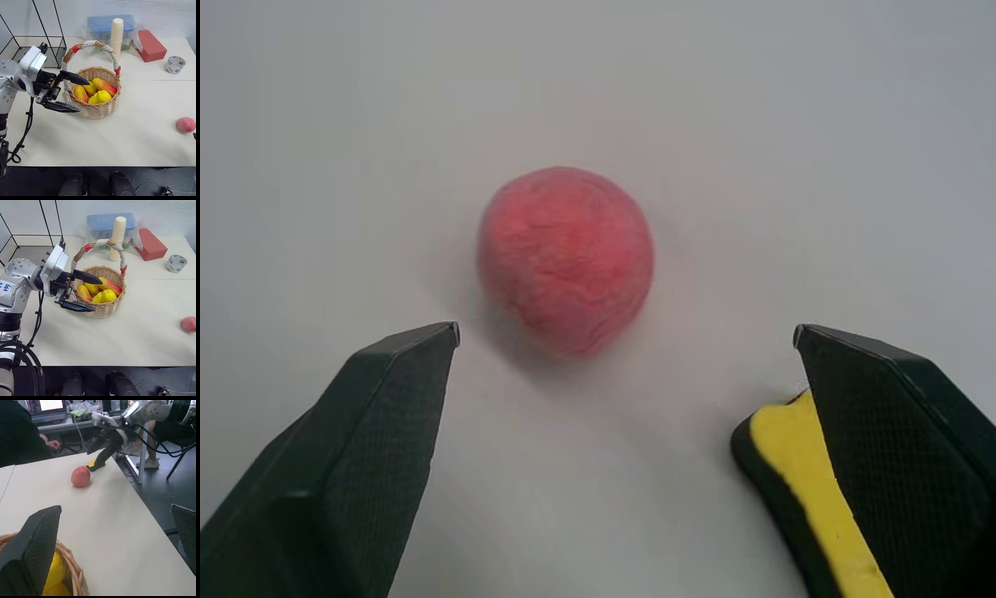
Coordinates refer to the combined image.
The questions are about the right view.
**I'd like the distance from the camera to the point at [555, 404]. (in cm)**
18.7 centimetres.

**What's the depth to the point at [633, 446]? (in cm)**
18.6 centimetres.

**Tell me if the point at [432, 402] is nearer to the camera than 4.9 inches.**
Yep.

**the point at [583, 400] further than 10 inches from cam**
Nope.

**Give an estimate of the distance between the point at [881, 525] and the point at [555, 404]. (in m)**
0.128 metres.

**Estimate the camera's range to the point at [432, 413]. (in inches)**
3.5 inches.

